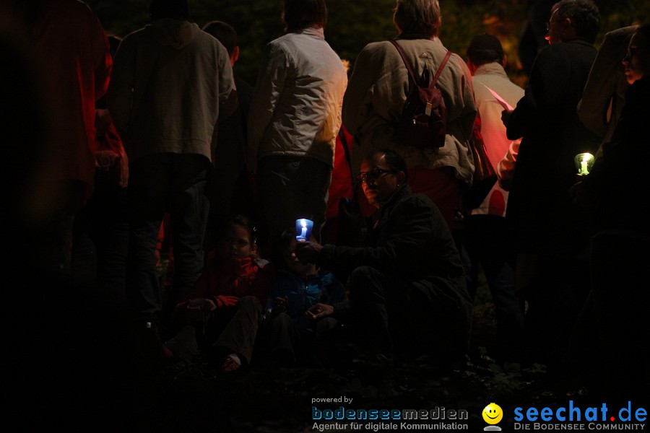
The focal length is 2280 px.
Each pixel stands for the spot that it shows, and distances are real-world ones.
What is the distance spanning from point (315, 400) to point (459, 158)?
136 inches

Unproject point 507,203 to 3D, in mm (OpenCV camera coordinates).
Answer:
(1168, -86, 14602)

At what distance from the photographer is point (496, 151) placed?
15820 millimetres

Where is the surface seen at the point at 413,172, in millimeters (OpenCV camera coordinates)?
(562, -278, 14500)

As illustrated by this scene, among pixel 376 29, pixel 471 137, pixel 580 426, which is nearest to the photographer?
pixel 580 426

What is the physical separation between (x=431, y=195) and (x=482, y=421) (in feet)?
12.4

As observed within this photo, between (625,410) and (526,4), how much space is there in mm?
21315

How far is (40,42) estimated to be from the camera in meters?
13.4

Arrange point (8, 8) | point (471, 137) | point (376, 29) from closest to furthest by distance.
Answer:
point (8, 8) → point (471, 137) → point (376, 29)

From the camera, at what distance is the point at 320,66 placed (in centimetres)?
1514

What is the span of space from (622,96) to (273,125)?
9.45ft

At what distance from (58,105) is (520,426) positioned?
3951mm

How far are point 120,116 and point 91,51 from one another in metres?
0.81

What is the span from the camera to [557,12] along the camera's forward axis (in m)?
14.5

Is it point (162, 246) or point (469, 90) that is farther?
point (162, 246)

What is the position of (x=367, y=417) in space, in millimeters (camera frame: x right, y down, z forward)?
(203, 965, 10945)

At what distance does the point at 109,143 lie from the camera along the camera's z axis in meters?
15.3

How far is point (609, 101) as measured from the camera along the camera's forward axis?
43.1 ft

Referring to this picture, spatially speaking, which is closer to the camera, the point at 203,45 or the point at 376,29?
the point at 203,45

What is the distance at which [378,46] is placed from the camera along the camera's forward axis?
573 inches

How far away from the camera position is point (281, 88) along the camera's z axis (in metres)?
15.0

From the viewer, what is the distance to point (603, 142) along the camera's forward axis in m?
11.6

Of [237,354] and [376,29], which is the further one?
[376,29]
